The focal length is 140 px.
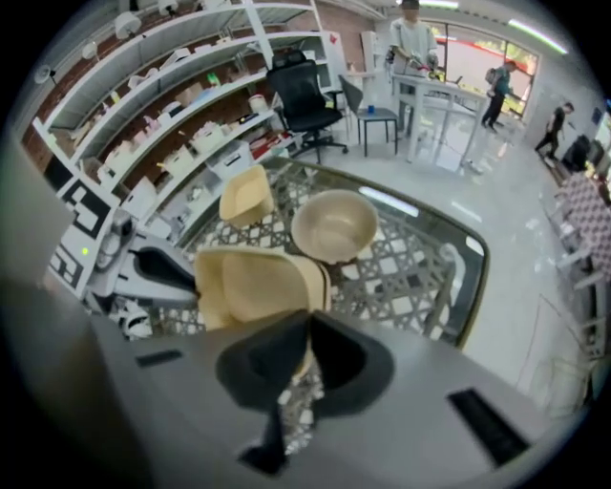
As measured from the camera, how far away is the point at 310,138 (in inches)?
70.72

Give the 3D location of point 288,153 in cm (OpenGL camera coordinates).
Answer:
(-27.1, 112.2, -168.6)

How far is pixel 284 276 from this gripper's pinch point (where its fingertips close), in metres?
0.044

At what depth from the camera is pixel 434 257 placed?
0.181 metres

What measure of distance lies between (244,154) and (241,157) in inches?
1.97

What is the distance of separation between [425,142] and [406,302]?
2.153 metres

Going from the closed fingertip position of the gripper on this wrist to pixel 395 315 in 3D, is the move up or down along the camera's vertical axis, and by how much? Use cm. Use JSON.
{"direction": "down", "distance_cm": 5.1}

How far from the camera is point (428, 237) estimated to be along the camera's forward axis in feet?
0.647

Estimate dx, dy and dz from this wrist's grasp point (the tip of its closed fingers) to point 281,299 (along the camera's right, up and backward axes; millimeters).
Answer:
(-24, -12, -40)

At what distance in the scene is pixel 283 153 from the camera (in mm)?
1393

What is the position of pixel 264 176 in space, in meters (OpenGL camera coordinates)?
(-0.106, 0.151, -0.315)

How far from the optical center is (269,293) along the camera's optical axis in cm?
15.1

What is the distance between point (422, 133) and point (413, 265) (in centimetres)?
241.0

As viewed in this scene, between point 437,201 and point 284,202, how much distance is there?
4.138ft

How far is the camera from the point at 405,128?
4.509 ft

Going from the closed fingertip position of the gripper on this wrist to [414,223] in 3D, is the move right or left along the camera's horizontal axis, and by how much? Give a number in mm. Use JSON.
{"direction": "right", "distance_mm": 188}

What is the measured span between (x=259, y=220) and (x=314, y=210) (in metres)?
0.134

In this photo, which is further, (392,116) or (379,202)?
(392,116)

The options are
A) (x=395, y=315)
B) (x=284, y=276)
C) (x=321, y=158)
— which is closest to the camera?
(x=284, y=276)

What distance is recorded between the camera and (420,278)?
0.177 meters

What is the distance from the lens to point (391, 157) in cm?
125.7

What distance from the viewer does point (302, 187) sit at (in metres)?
0.329

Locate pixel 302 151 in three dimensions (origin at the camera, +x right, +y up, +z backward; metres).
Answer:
(-0.087, 1.018, -1.498)

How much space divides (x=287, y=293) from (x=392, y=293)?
0.147m

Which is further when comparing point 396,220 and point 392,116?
point 392,116

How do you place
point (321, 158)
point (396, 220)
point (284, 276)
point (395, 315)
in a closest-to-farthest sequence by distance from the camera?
point (284, 276), point (395, 315), point (396, 220), point (321, 158)

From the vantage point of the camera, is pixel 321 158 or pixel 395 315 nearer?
pixel 395 315
